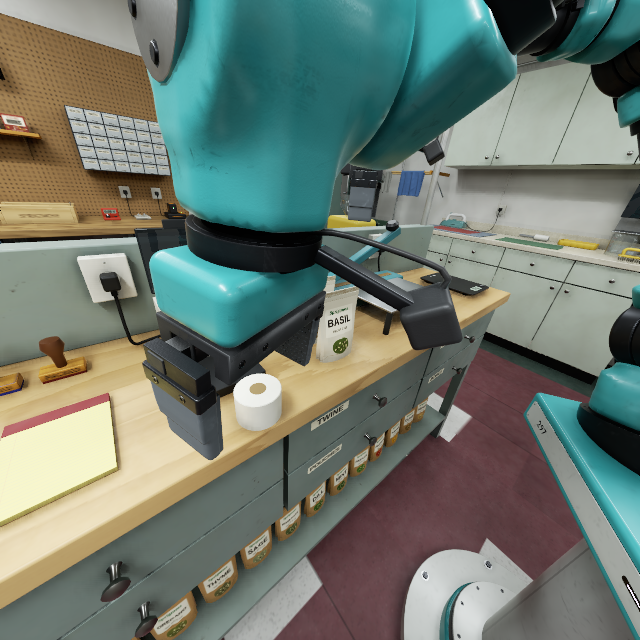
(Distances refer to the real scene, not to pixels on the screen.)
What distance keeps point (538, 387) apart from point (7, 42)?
407.9cm

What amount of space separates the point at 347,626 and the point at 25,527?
99.2 cm

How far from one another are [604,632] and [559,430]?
12.24 inches

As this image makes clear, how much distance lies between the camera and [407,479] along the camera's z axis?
1.20 metres

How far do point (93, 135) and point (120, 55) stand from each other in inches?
23.75

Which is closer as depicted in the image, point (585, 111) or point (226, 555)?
point (226, 555)

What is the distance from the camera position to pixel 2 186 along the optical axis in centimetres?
165.8

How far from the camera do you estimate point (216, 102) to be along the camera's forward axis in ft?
0.24

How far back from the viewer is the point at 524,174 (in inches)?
91.48

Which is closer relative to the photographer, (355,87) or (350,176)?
(355,87)

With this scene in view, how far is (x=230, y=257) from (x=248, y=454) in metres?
0.34

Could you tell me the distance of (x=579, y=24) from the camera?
1.007 ft

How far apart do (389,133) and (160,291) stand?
13.4cm

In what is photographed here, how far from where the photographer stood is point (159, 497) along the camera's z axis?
29.1 cm

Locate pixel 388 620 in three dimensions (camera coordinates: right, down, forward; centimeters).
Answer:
(21.8, 95.7, 79.7)

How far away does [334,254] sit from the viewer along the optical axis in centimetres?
12.6

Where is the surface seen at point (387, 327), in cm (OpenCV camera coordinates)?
(16.9, 1.9, 62.7)

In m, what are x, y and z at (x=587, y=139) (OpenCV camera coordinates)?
(1.909, -1.288, 1.787)

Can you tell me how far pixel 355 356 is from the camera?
54.8 centimetres

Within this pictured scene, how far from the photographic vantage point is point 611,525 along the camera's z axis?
0.35 meters

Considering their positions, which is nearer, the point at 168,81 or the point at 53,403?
the point at 168,81

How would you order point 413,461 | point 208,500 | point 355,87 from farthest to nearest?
1. point 413,461
2. point 208,500
3. point 355,87

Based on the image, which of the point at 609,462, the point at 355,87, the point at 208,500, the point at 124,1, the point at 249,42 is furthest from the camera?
the point at 124,1
